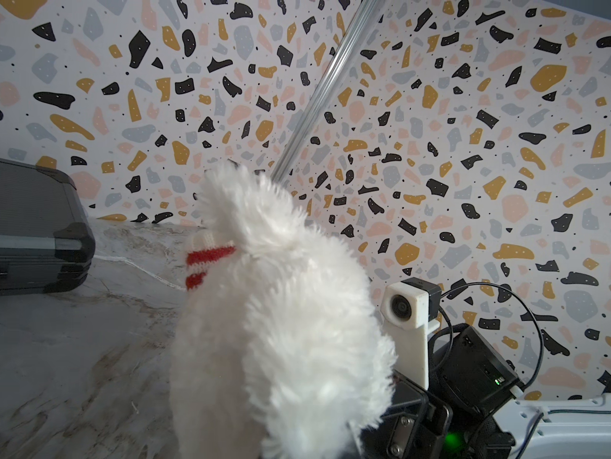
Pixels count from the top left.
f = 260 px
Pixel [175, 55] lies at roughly 53.8 cm from the camera.
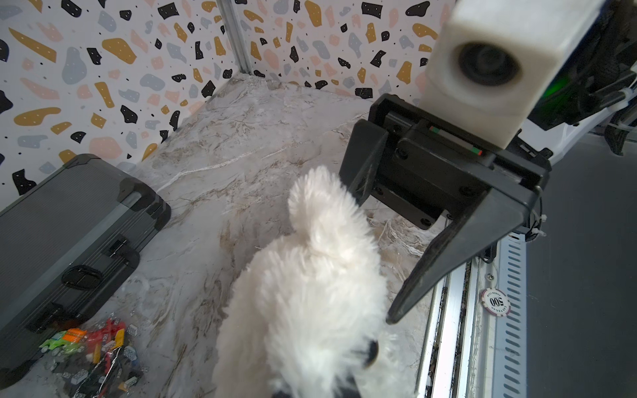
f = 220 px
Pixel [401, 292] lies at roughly 12.2 cm from the camera.
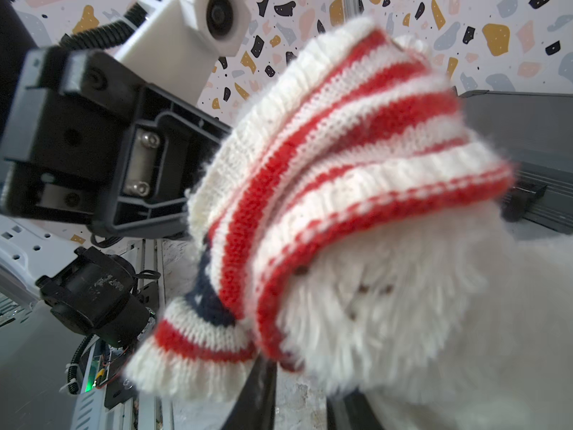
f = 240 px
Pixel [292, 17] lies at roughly 63.0 cm from the camera.
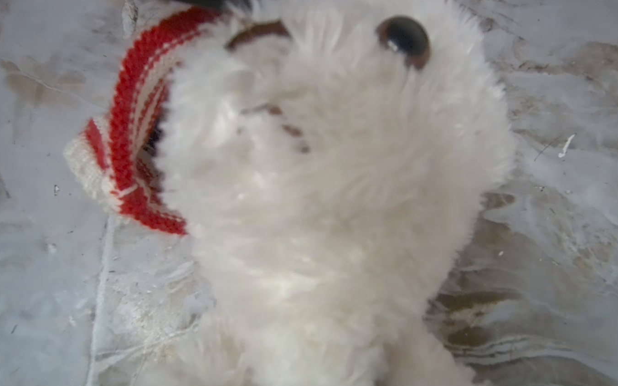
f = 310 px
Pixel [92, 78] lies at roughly 20.0 cm from the camera.
